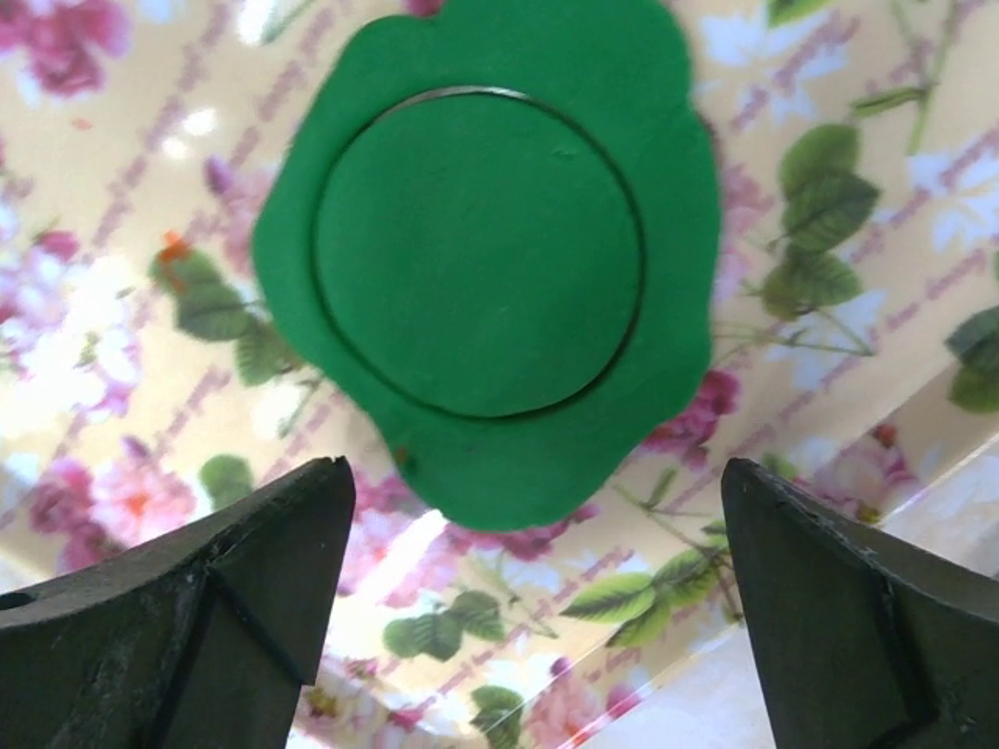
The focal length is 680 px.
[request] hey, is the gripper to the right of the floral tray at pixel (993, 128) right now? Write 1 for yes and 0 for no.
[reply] 0
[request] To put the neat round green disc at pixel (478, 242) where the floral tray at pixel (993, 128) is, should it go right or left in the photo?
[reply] right
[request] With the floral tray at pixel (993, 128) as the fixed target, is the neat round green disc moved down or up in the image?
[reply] up
